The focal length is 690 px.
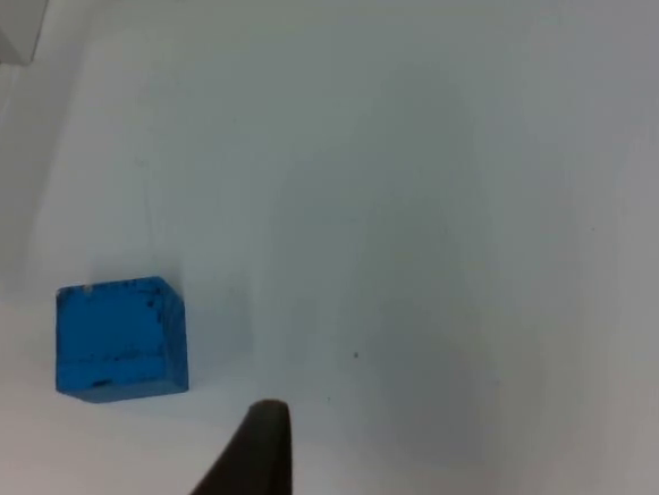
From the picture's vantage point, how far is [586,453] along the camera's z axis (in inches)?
13.68

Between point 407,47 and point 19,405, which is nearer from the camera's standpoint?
point 19,405

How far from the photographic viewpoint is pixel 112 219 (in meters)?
0.392

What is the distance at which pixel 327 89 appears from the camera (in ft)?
1.384

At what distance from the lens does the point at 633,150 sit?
1.333 ft

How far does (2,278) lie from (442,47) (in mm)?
290

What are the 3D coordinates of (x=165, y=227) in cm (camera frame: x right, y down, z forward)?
(-9.3, -1.1, 39.0)

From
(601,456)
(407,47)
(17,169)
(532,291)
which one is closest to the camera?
(601,456)

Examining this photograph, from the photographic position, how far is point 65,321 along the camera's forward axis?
32.1 cm

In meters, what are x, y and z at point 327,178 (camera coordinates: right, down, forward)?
(-0.001, -0.040, 0.401)

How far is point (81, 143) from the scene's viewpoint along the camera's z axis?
409 mm

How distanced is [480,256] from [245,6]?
0.711 ft

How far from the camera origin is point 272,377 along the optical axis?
0.361 meters

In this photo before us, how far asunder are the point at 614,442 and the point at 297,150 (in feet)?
0.757

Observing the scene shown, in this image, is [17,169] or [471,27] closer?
[17,169]

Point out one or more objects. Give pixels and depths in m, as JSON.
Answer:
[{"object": "block", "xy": [121, 338], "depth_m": 0.318}]

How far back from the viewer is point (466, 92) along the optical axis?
16.56 inches

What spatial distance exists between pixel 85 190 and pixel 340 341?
0.561ft
